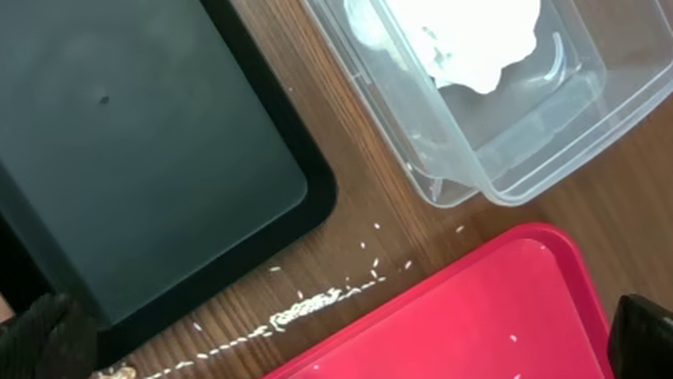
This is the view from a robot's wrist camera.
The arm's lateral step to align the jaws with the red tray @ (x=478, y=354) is ten centimetres to the right.
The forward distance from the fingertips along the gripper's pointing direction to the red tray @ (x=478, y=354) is twenty-two centimetres.
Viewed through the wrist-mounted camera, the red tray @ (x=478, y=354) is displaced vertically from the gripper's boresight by twenty-six centimetres down.
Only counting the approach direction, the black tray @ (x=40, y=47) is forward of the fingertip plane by twenty-four centimetres.
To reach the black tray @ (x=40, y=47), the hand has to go left.
